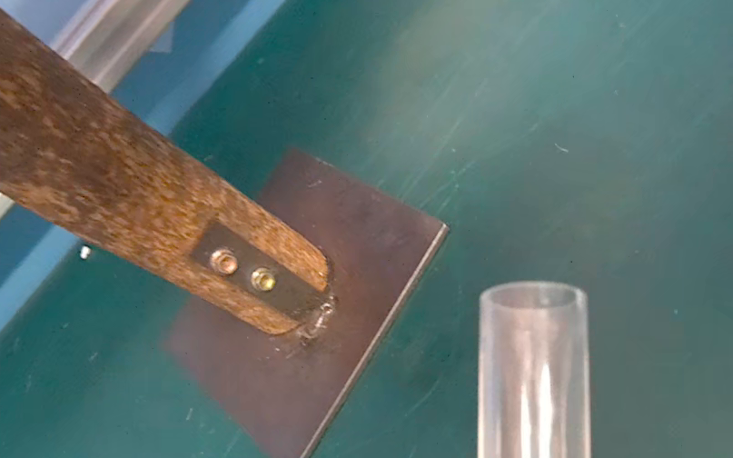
The distance from the camera to pixel [550, 189] comes out to 28.4 centimeters.
Pixel [680, 277] and pixel [25, 155] are 24.1 centimeters apart.
Pixel [680, 277] has a depth from the camera of 22.8 centimeters.
Measured from the camera, pixel [601, 221] is 26.2 centimeters away.
Of pixel [25, 155] and pixel [547, 73], the lower depth value goes to pixel [25, 155].
